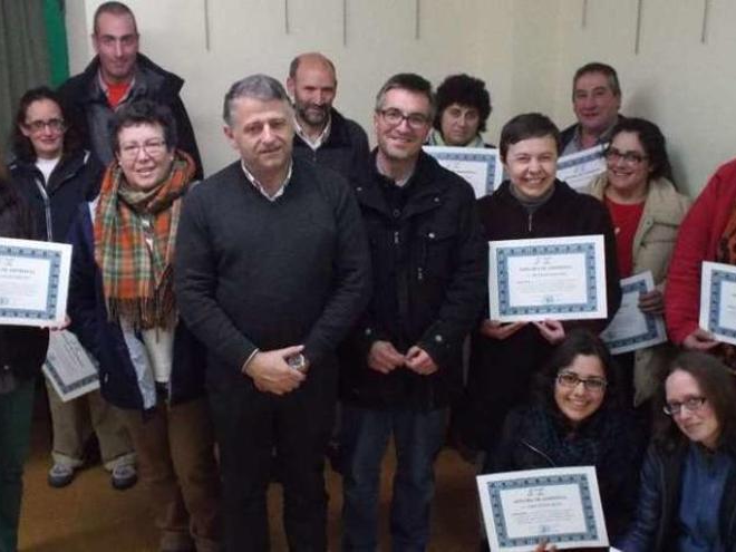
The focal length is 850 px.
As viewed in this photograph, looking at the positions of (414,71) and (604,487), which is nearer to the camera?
(604,487)

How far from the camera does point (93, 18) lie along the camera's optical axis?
3761 millimetres

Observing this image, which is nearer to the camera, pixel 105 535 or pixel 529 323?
pixel 529 323

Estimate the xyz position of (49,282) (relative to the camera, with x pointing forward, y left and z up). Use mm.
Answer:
(2432, 913, -19)

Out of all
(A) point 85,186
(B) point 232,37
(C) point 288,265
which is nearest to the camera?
(C) point 288,265

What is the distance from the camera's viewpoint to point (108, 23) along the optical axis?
341 cm

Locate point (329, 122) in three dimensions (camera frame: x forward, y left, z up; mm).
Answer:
(3368, 152, 609)

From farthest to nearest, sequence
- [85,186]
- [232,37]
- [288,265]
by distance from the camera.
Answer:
1. [232,37]
2. [85,186]
3. [288,265]

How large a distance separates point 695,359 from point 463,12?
2735 millimetres

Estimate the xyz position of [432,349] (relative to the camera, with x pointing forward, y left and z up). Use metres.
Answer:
(2.42, -0.18, -0.21)

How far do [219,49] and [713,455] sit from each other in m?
2.88

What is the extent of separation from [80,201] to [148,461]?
3.23 feet

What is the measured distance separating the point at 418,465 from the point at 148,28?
2483 mm

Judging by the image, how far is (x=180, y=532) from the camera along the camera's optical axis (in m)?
2.96

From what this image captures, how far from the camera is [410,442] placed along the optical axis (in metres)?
2.61

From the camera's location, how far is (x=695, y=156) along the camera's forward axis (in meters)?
3.23

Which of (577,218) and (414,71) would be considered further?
(414,71)

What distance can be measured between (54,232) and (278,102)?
1.36m

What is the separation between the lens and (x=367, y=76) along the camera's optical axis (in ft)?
14.3

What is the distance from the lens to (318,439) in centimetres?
247

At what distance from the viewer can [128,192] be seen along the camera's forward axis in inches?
97.1

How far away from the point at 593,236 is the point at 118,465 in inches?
87.6

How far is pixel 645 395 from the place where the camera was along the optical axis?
9.52 ft
